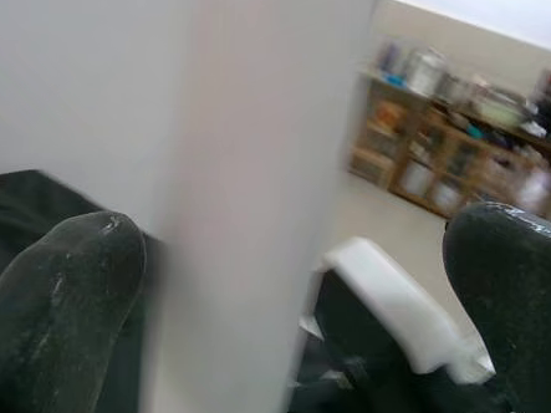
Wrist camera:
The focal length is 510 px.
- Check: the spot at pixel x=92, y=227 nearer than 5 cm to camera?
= no
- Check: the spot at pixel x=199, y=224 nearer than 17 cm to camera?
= yes
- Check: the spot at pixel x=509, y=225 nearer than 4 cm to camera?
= no
